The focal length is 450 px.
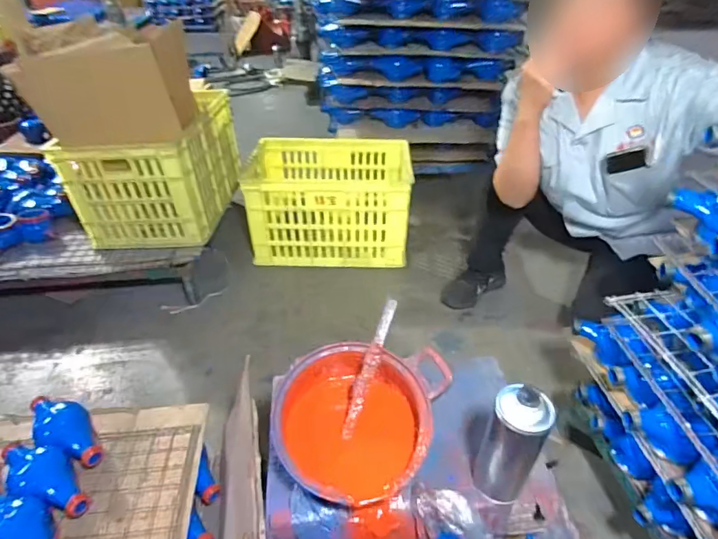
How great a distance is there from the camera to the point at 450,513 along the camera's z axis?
543 millimetres

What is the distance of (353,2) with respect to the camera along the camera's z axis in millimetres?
1554

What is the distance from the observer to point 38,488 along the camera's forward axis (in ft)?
2.37

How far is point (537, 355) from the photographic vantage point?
119.7 centimetres

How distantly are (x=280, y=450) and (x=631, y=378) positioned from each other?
1.956 feet

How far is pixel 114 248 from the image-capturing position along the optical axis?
1.31 metres

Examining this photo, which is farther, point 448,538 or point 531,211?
point 531,211

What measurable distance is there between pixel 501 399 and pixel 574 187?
68.5 cm

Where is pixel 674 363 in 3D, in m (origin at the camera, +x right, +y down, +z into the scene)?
(0.432, 0.129, 0.613)

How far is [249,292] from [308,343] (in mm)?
282

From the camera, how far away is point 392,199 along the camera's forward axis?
1376mm

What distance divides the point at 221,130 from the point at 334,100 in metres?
0.52

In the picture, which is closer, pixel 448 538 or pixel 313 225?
pixel 448 538

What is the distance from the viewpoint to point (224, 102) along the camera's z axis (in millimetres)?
1504

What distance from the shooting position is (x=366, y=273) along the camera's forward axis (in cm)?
145.6

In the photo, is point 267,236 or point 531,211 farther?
point 267,236

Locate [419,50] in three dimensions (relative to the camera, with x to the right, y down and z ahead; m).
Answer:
(0.219, -0.787, 1.609)

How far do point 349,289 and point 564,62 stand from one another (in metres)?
0.81

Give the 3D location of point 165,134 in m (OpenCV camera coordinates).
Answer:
(-0.520, -0.363, 1.201)

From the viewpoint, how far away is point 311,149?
1.61 meters

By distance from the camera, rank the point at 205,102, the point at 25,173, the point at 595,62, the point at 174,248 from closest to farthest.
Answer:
the point at 595,62 → the point at 174,248 → the point at 205,102 → the point at 25,173

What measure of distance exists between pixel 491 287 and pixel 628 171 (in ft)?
1.67

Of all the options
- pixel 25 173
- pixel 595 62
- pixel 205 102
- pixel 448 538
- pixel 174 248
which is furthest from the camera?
pixel 25 173
